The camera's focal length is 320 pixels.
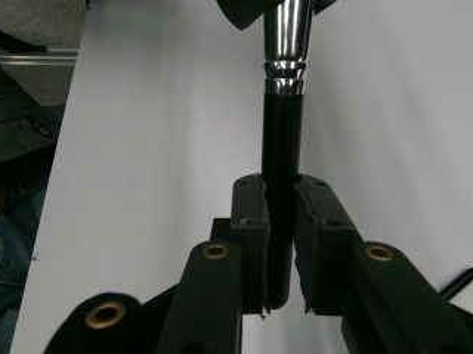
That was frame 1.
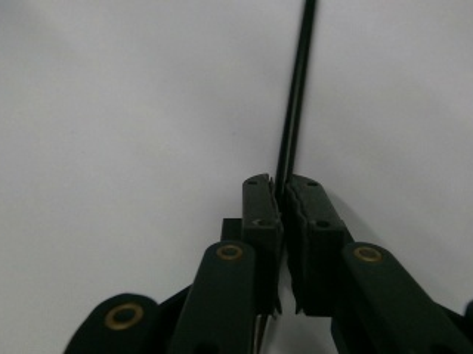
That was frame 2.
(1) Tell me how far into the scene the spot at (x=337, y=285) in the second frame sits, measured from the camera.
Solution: 2.7 inches
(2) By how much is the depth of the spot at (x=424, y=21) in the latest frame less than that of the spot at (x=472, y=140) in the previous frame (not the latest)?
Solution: 3.7 inches
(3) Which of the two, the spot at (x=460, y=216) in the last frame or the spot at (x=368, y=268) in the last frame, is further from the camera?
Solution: the spot at (x=460, y=216) in the last frame
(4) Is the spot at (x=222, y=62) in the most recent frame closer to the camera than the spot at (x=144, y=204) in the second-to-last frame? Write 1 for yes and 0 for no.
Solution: 1
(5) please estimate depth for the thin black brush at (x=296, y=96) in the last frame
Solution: 4.8 inches
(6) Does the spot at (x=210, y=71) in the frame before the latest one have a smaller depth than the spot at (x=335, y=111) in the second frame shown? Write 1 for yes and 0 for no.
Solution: 0
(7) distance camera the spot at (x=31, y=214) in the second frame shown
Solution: 4.6 inches
